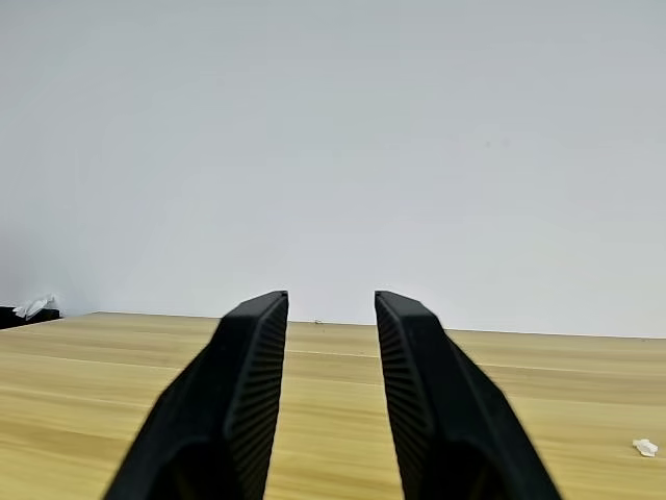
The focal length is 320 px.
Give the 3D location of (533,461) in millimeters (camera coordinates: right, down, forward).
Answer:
(33, 32, 52)

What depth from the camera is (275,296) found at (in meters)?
0.087

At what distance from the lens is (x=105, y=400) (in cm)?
39.2

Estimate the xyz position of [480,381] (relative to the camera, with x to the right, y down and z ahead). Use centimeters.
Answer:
(3.0, 2.3, 6.4)

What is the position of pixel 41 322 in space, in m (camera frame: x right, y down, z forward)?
(-0.733, 0.134, 0.788)

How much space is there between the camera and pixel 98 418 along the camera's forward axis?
0.352 meters

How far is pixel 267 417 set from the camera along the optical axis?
0.239 ft

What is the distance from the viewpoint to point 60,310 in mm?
882

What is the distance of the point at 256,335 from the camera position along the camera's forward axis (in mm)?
68

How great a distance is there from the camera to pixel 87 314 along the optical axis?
0.854 m

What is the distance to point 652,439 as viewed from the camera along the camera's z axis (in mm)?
297

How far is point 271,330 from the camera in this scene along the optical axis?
0.249 ft
